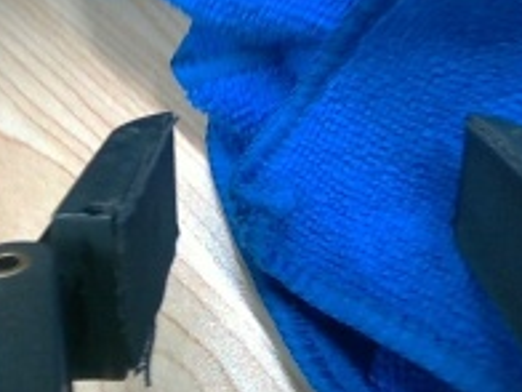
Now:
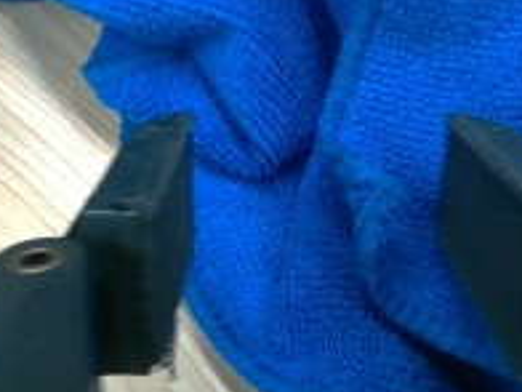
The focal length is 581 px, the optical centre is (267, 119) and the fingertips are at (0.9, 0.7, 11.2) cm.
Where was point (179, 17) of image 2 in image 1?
[276, 22]
